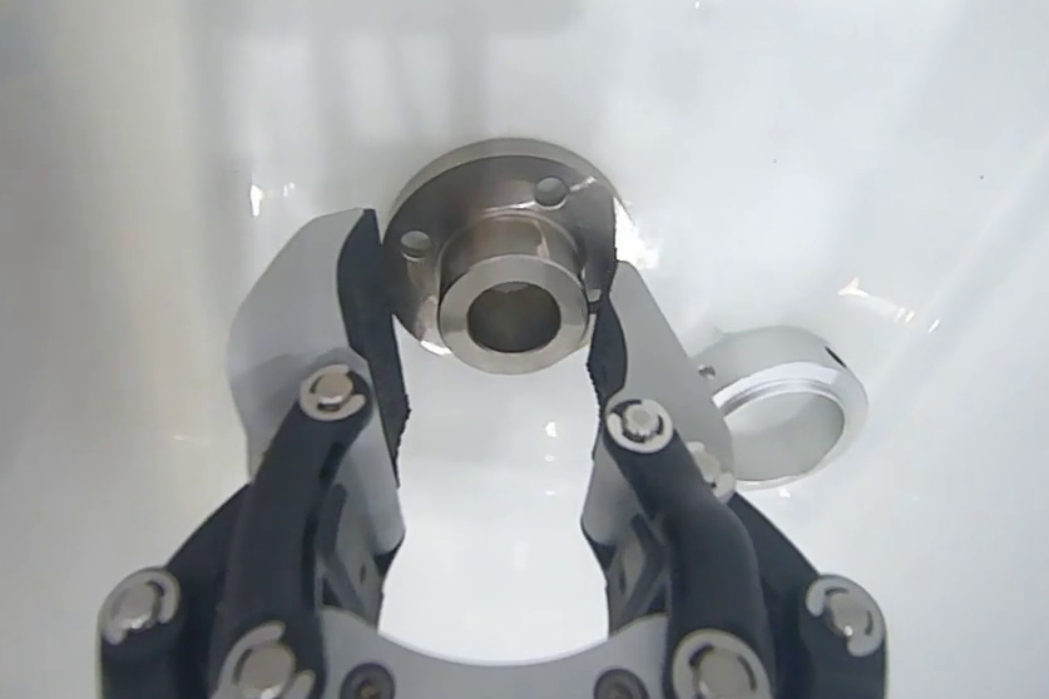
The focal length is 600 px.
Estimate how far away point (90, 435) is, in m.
0.14
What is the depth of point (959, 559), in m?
0.23
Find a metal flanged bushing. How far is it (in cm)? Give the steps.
Location: (498, 239)
Edges: (459, 357), (539, 143)
Apparent size = √((539 - 459)² + (357 - 143)²) = 228 px
Actual size ≈ 4.5 cm
Depth = focal length · actual size / apparent size = 600 · 4.5 / 228 = 11.8 cm
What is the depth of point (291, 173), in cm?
12.3
